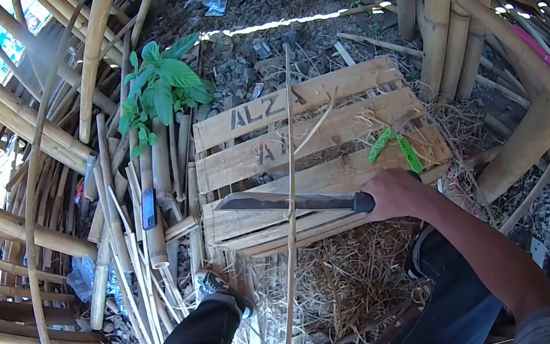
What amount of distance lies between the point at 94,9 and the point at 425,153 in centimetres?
97.2

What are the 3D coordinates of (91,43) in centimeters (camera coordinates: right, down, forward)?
(-59.4, -44.0, 63.1)

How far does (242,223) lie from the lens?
563 mm

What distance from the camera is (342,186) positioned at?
1.769 feet

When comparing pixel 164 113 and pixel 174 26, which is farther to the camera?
pixel 174 26

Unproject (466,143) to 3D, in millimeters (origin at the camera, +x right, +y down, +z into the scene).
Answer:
(749, -118, 813)

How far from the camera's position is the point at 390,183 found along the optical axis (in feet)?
1.310

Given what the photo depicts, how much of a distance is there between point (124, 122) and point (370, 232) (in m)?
1.212

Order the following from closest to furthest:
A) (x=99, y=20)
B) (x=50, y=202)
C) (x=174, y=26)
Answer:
(x=99, y=20)
(x=50, y=202)
(x=174, y=26)

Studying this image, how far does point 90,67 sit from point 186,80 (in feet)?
1.389

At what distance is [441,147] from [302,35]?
113.4 cm

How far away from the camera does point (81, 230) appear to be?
125.0cm

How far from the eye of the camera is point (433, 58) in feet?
2.435

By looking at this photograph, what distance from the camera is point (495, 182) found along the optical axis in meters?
0.601

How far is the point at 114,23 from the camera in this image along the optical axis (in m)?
1.684

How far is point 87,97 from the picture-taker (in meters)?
0.859

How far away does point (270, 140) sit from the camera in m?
0.629

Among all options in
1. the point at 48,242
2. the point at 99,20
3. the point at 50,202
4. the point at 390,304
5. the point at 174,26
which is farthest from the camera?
the point at 174,26

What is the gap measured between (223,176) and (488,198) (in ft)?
2.735

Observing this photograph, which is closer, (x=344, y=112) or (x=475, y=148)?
(x=344, y=112)

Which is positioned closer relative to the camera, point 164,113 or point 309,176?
point 309,176

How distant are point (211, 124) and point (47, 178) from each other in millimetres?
1259

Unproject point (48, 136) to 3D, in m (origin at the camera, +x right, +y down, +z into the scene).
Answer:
(-1.150, -0.201, 0.952)
